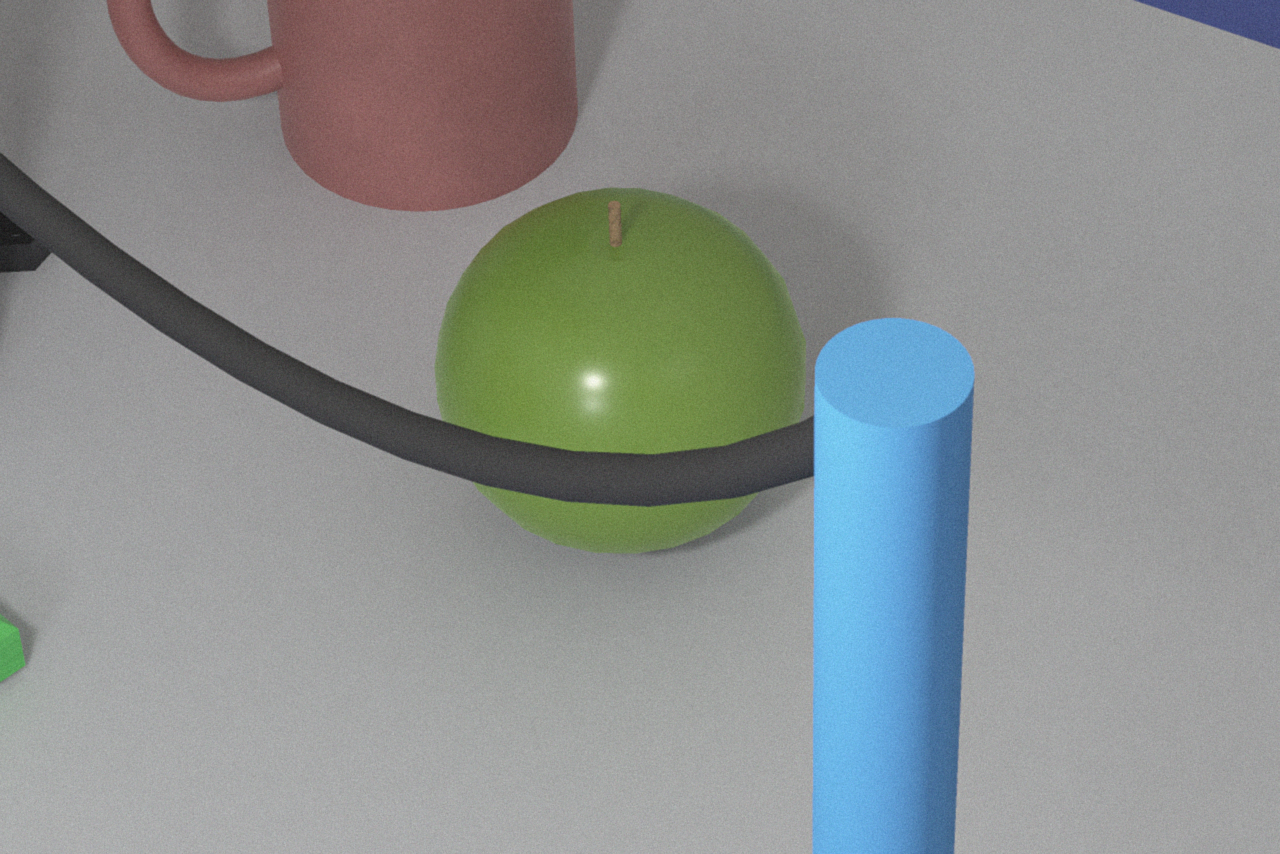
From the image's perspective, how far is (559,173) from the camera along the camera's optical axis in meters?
0.956

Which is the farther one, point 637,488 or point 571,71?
point 571,71

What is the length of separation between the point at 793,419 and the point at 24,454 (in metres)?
0.172

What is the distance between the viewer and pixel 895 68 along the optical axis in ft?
3.215

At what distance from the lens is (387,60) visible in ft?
3.008

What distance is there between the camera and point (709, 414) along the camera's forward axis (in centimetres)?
82.3

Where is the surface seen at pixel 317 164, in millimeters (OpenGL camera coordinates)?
(-75, 61, -951)

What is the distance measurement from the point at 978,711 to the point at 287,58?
0.230 meters

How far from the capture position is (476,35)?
915 mm

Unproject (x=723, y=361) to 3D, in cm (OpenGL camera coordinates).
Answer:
(1.7, 1.3, -82.4)

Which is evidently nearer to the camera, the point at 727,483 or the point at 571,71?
the point at 727,483

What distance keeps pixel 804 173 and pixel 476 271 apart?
0.135 meters

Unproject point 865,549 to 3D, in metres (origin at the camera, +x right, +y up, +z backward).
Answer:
(0.025, -0.014, -0.456)

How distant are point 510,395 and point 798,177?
5.95 inches

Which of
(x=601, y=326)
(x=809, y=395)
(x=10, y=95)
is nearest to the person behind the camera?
(x=601, y=326)

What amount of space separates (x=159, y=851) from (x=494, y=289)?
13.1cm

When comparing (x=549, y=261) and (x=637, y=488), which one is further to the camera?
(x=549, y=261)

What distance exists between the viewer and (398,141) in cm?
93.3

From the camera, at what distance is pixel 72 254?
0.584 m

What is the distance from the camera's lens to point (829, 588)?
0.465 m

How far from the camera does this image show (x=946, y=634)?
46.9 centimetres

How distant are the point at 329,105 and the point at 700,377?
0.153m

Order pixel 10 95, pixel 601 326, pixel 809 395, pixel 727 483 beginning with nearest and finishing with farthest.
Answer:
pixel 727 483 → pixel 601 326 → pixel 809 395 → pixel 10 95
